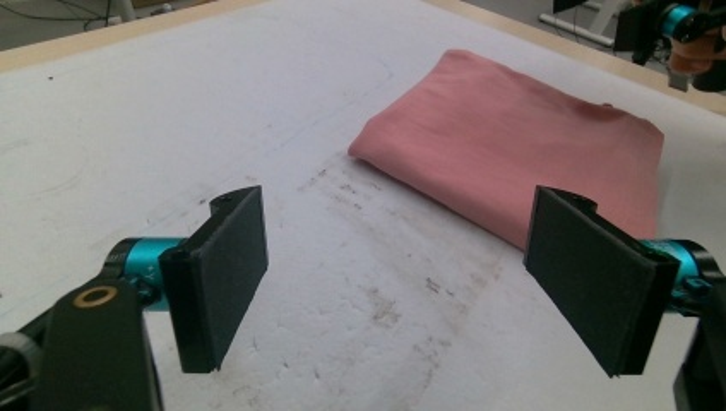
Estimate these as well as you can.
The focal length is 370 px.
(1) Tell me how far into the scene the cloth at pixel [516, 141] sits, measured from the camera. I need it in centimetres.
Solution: About 27 centimetres.
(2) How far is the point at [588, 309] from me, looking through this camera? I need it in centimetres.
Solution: About 8 centimetres.
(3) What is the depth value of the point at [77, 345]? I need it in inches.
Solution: About 2 inches.
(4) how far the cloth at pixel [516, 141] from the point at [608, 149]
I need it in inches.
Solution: About 3 inches.
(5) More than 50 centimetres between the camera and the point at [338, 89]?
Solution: No.
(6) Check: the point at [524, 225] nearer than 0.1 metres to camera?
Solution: No.
